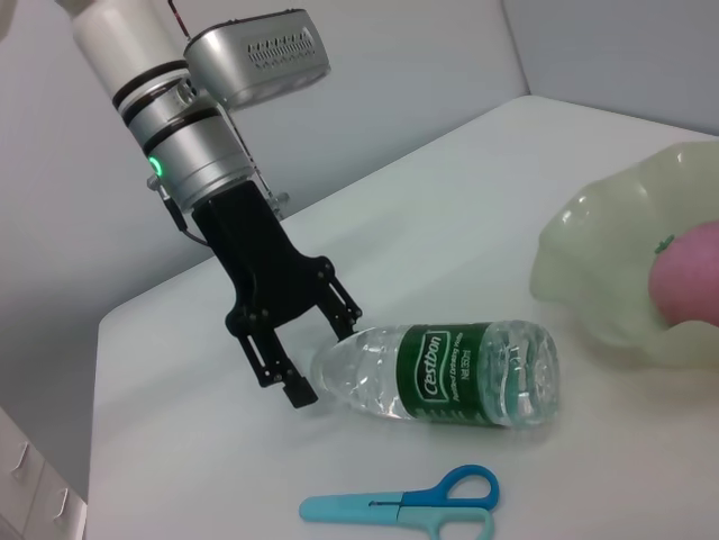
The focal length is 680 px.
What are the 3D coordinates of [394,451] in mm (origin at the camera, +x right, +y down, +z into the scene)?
(17, 113, 427)

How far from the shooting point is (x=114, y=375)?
0.660m

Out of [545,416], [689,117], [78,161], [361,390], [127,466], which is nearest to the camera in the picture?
[545,416]

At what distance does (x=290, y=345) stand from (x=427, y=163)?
0.332 m

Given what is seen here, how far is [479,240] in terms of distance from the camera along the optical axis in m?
0.612

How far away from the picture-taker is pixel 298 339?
58.7cm

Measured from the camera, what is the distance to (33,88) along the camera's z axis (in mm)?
707

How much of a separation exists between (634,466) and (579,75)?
0.524 m

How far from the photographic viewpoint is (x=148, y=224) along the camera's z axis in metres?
0.804

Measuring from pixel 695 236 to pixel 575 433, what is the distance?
13.2 centimetres

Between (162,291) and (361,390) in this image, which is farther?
(162,291)

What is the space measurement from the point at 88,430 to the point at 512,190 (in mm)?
603

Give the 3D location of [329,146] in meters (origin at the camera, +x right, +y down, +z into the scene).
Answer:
(-0.047, -0.157, 0.853)

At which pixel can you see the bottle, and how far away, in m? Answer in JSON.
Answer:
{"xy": [449, 377], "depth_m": 0.387}

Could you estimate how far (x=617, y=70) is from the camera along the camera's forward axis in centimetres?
69.2

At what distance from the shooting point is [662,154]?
1.608 ft

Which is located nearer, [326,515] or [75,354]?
[326,515]

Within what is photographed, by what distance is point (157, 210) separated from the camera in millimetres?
804
